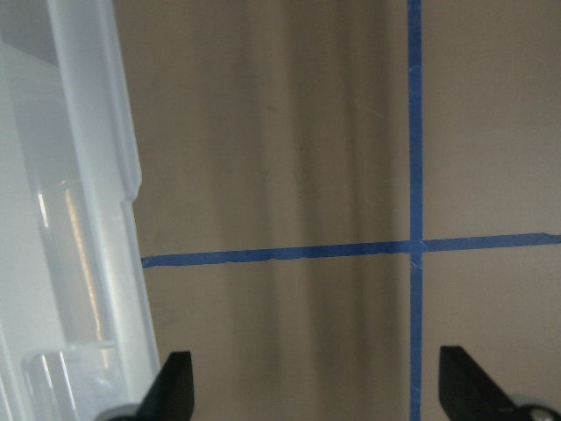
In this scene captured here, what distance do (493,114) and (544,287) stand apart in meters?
0.148

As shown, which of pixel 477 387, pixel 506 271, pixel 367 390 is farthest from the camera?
pixel 367 390

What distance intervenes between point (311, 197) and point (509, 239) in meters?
0.161

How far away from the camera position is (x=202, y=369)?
349mm

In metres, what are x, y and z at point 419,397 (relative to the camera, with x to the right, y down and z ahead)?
(0.116, 0.165, 0.352)

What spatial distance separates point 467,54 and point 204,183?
0.216 meters

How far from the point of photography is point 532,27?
0.942 feet

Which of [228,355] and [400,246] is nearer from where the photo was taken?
[400,246]

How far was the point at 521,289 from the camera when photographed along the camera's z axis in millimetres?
330

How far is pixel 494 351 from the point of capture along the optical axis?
342 millimetres

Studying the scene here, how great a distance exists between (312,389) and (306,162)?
0.197m

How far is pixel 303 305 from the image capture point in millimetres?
335

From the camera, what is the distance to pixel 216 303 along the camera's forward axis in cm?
33.5

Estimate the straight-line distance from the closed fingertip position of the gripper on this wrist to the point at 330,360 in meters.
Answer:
0.200

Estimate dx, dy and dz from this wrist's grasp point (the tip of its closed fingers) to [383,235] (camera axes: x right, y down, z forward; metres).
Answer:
(0.067, -0.038, 0.162)

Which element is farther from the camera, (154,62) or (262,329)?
(262,329)

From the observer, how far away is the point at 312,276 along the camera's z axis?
0.329 metres

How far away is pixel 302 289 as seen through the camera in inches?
13.06

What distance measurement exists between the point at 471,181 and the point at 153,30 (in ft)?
0.857

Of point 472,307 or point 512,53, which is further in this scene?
point 472,307

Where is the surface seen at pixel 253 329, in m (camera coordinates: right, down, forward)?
(-0.027, 0.102, 0.340)

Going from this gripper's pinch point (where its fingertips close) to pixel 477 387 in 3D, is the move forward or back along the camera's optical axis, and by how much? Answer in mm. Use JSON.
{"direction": "back", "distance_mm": 43}

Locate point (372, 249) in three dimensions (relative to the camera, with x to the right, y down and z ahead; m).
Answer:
(0.069, 0.033, 0.324)

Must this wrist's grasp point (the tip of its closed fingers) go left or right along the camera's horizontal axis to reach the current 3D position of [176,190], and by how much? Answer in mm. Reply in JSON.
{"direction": "left", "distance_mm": 96}

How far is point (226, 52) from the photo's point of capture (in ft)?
0.963

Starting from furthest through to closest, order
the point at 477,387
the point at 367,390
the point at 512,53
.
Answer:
the point at 367,390, the point at 512,53, the point at 477,387

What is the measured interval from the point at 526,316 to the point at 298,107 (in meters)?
0.254
